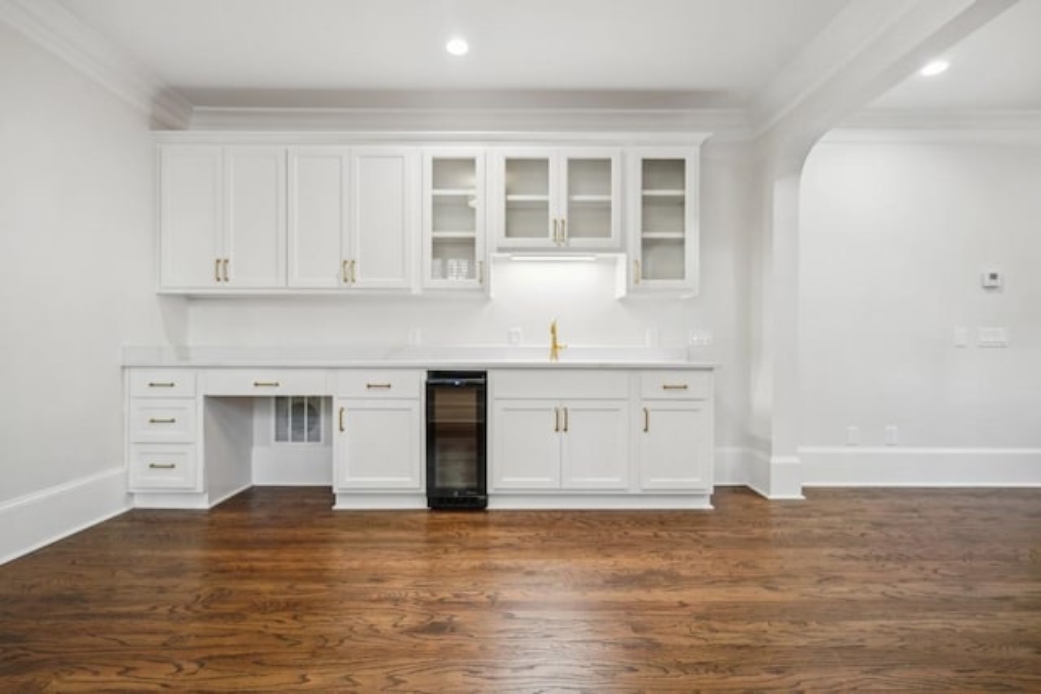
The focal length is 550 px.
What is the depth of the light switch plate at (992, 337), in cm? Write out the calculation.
Endpoints: (976, 337), (1008, 337)
Actual size ≈ 23.0 cm
Size in pixels = 1008 - 976 = 32 px
Distance = focal length × actual size / size in pixels = 550 × 23.0 / 32 = 395.3 cm
